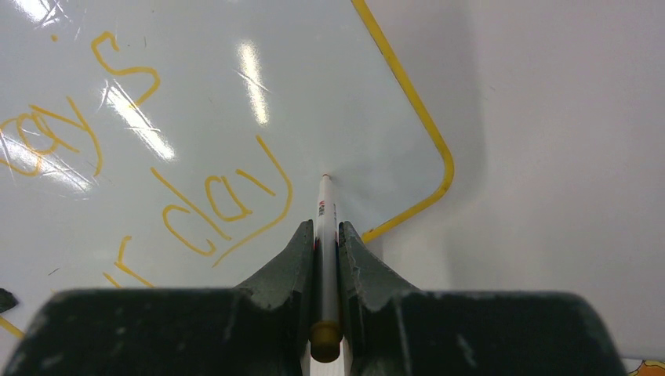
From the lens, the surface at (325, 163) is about 0.217 m away.
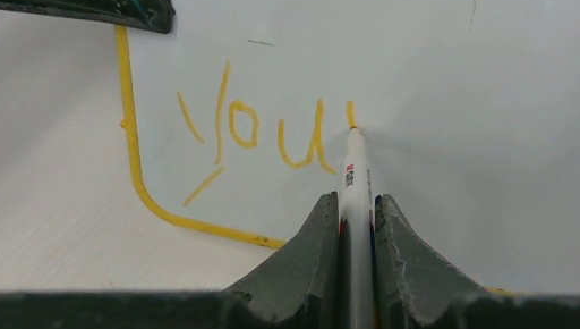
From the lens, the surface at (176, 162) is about 0.263 m away.
